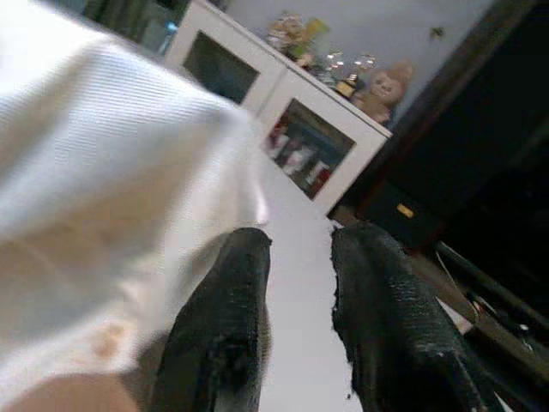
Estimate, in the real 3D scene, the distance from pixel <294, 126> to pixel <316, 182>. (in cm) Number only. 19.8
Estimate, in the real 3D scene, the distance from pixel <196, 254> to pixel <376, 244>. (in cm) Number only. 5.1
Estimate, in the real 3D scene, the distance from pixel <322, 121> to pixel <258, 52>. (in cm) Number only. 29.2
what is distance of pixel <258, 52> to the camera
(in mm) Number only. 1083
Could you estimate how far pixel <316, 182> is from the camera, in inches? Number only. 46.0
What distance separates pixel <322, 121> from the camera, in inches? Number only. 43.0
